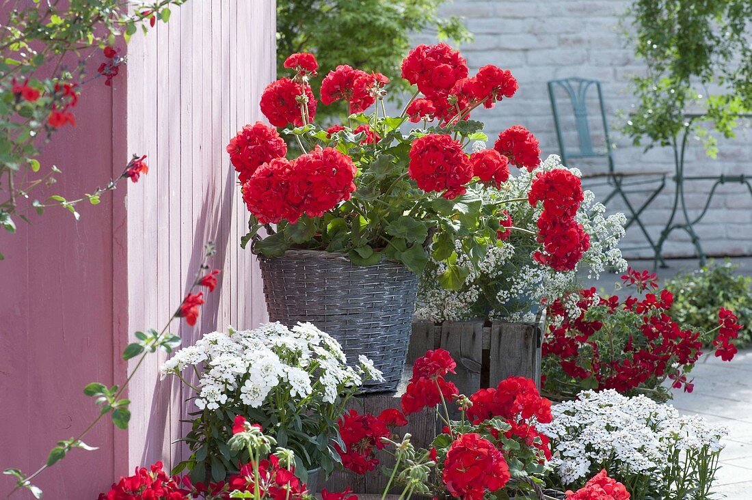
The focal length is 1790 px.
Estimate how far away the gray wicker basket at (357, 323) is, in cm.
376.4
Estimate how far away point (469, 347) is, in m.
4.58
